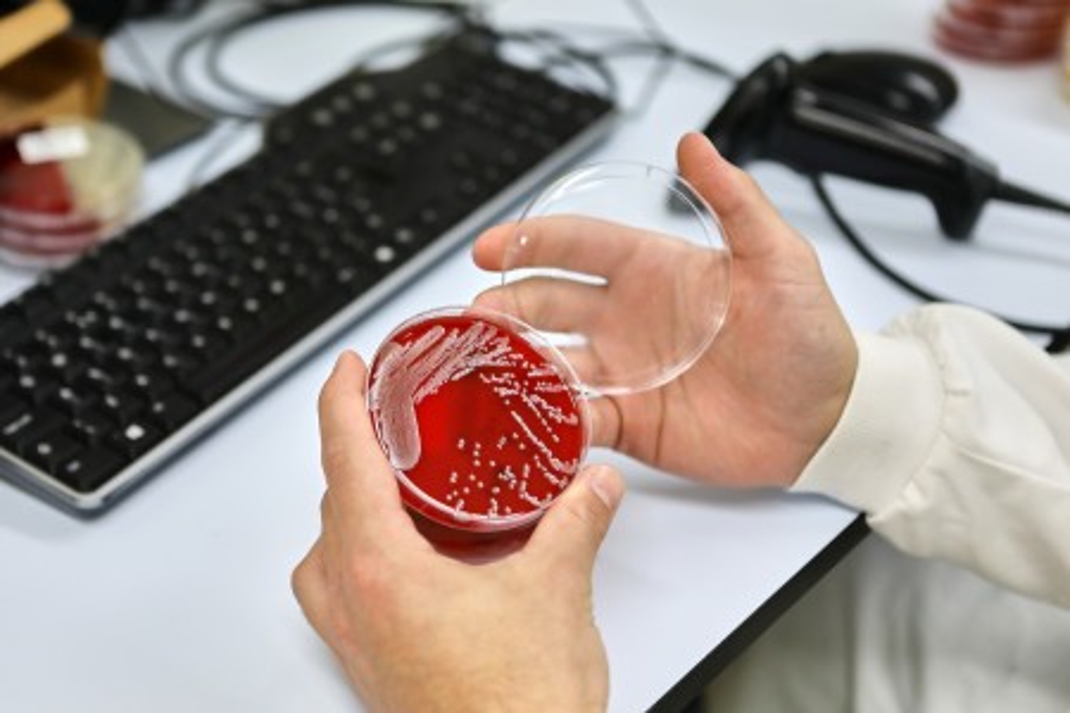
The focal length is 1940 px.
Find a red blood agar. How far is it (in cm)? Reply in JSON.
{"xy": [476, 424], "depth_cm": 69.8}
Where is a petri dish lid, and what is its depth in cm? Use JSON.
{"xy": [619, 274], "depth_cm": 77.2}
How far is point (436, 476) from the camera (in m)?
0.684
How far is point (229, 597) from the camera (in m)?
0.688
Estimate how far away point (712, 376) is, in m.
0.764
